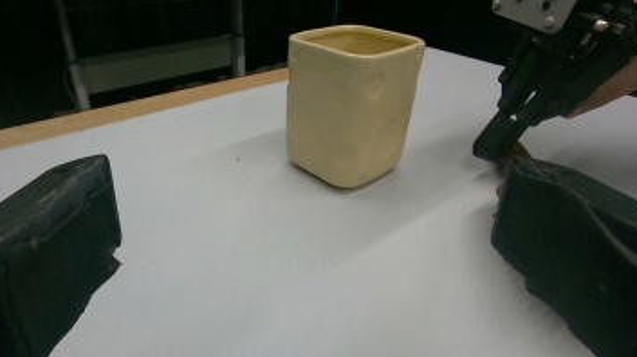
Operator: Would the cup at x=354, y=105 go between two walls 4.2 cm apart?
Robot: nope
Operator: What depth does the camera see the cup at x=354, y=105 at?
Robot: It's roughly 26.9 cm from the lens.
